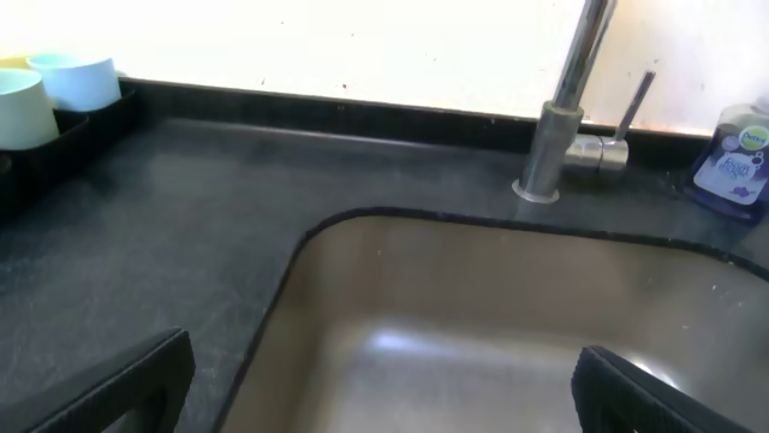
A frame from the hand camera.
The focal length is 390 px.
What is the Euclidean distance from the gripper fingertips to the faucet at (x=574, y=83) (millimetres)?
334 mm.
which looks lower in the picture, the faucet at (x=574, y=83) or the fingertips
The fingertips.
